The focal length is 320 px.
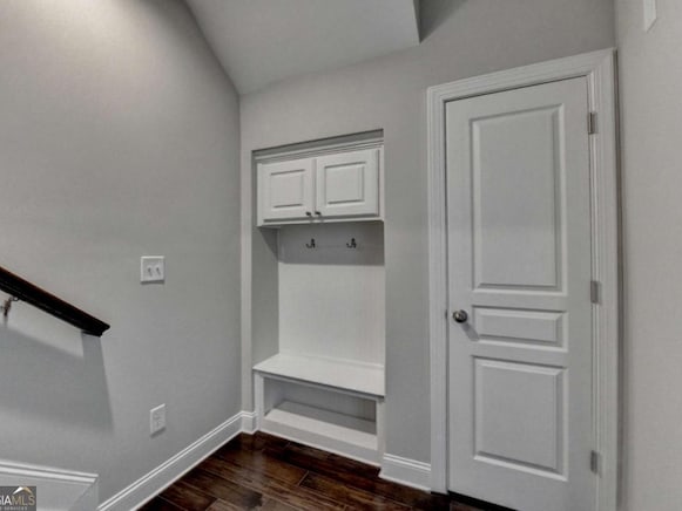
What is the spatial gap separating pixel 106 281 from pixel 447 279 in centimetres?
160

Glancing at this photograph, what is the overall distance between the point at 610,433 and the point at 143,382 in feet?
6.90

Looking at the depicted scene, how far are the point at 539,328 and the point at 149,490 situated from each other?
2034 millimetres

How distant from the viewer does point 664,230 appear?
1.03 meters

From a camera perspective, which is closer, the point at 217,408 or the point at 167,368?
the point at 167,368

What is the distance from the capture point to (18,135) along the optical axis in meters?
1.15

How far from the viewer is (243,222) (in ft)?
7.13

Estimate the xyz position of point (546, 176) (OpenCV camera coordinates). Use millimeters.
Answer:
(923, -356, 1452)

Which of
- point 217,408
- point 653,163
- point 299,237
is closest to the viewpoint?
point 653,163

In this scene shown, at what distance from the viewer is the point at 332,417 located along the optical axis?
7.19 ft

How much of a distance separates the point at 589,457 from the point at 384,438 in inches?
36.7

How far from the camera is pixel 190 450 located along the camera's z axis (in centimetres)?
180

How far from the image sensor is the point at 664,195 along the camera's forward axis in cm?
103

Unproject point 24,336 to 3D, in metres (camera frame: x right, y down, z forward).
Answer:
(-1.16, 0.30, 1.16)

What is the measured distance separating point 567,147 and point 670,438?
1.12m

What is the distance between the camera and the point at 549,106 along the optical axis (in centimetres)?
145

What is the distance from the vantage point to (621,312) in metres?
1.33

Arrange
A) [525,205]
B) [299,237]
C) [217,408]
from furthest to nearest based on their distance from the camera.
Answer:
[299,237] > [217,408] > [525,205]

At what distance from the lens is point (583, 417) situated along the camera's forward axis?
1.40m

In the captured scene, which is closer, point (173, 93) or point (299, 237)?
point (173, 93)

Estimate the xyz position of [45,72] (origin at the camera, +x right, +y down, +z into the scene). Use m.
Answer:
(-1.15, -0.71, 1.23)

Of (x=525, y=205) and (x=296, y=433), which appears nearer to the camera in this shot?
(x=525, y=205)

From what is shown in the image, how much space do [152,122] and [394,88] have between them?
1.28 meters
